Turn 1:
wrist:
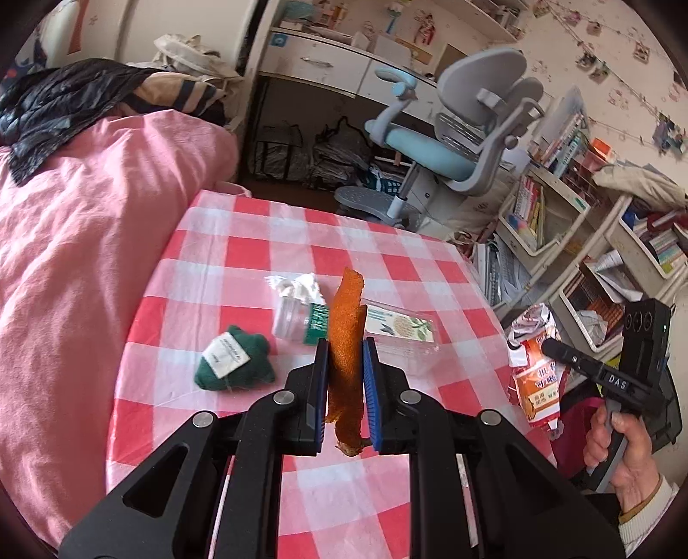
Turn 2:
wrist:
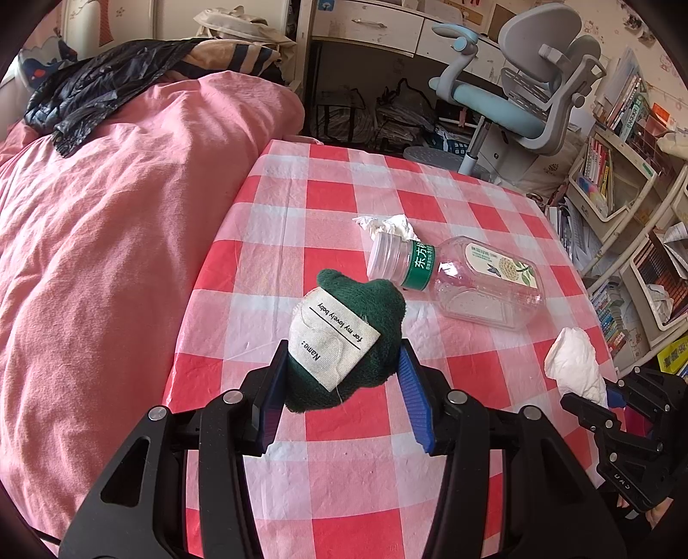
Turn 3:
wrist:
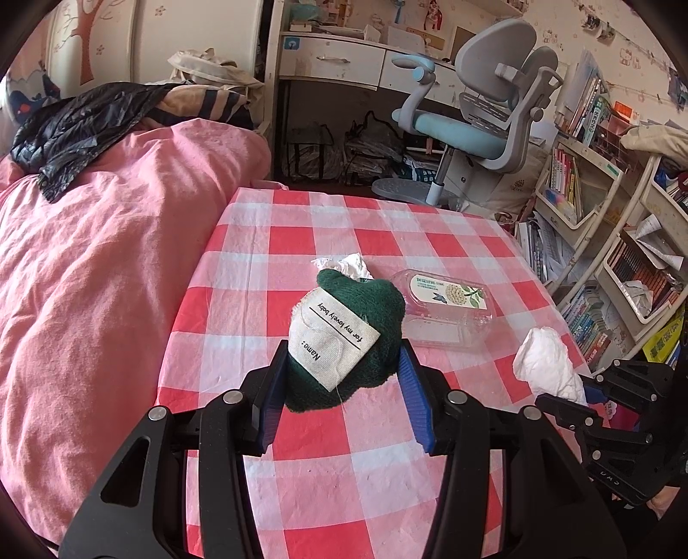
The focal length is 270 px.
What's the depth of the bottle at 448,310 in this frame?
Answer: The depth is 8.4 inches.
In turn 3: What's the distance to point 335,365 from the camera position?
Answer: It's 4.0 inches away.
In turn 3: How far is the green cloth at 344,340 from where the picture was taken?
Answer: Roughly 4.1 inches from the viewpoint.
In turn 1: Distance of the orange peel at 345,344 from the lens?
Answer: Around 4.5 inches.
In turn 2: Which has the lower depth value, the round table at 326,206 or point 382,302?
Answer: Should be point 382,302.
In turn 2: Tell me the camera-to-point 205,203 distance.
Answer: Roughly 9.2 inches.
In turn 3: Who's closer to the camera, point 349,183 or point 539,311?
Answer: Point 539,311 is the nearer one.
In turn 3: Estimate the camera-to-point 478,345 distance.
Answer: Depth: 10.0 inches.
